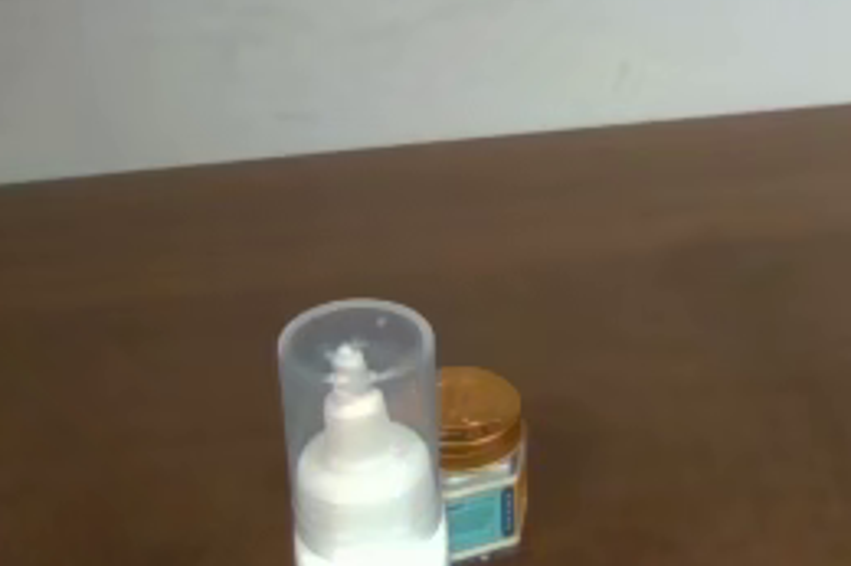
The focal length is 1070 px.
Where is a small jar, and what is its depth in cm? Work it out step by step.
Location: (479, 400)
Endpoints: (476, 369), (488, 555)
Span in pixels = sqrt((488 - 476)**2 + (555 - 369)**2) = 186 px
Physical span ~ 5.9 cm
Distance = focal length * physical span / span in pixels = 1070 * 5.9 / 186 = 33.9 cm
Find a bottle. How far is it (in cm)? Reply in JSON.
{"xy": [358, 345], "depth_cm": 19.2}
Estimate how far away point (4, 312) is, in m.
0.500
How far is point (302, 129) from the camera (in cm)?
62.7
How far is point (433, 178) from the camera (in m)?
0.590
